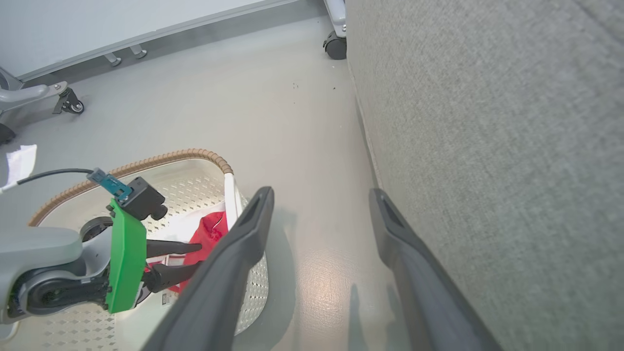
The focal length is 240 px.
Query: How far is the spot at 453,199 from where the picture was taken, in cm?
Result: approximately 11.7 centimetres
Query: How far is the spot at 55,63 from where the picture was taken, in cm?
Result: approximately 63.4 centimetres
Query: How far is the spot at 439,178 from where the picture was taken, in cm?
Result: approximately 12.7 centimetres
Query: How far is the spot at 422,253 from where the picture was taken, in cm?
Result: approximately 7.2 centimetres
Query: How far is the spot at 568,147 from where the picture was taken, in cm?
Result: approximately 7.2 centimetres
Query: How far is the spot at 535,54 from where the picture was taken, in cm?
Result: approximately 8.2 centimetres
